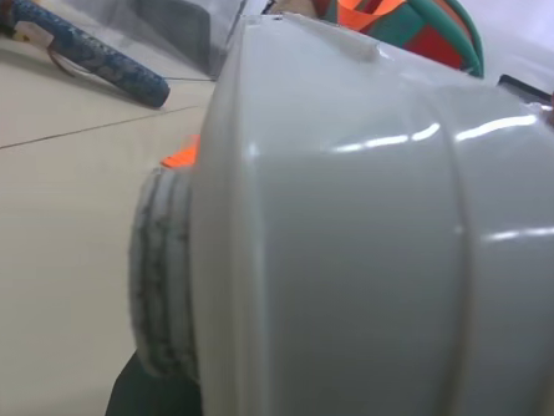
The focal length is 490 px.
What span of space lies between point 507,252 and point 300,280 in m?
0.02

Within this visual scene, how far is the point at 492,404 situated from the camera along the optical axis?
0.160 feet

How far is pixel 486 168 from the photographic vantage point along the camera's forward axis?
5.3 centimetres

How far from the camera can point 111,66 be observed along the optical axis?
1.562 feet

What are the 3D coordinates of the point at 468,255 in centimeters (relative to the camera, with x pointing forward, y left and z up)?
(4.8, -1.8, -0.5)

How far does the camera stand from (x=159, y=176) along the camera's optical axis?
5.8cm

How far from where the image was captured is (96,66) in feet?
1.55

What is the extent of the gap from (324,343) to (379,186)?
0.02 meters

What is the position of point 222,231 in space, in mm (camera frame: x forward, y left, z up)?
(49, 5, -2)

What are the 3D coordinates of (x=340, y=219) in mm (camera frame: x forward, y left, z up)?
(48, -6, -1)

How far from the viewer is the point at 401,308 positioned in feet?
0.15

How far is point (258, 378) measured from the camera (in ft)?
0.15

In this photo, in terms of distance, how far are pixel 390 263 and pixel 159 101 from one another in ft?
1.56

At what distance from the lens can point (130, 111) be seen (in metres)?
0.45

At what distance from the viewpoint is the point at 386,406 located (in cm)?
4.7

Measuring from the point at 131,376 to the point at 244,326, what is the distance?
0.03 metres
